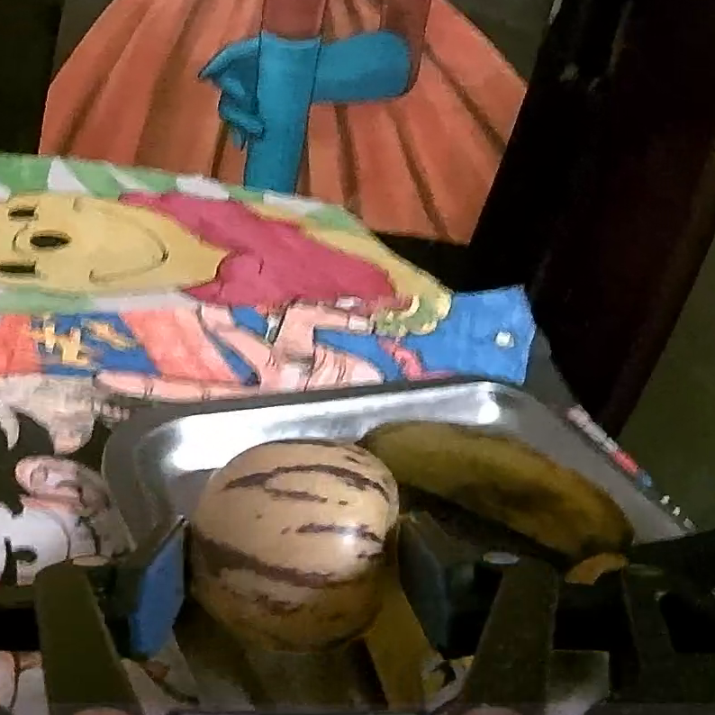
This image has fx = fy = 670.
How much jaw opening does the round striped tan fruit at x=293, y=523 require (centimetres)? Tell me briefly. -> Probably around 4.4 cm.
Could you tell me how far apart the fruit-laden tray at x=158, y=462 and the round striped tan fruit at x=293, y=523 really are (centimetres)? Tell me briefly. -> About 9.4 cm, straight-line.
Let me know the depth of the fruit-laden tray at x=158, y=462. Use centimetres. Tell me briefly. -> 21.7 cm.
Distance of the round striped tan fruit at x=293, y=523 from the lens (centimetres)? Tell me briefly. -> Approximately 13.5 cm.
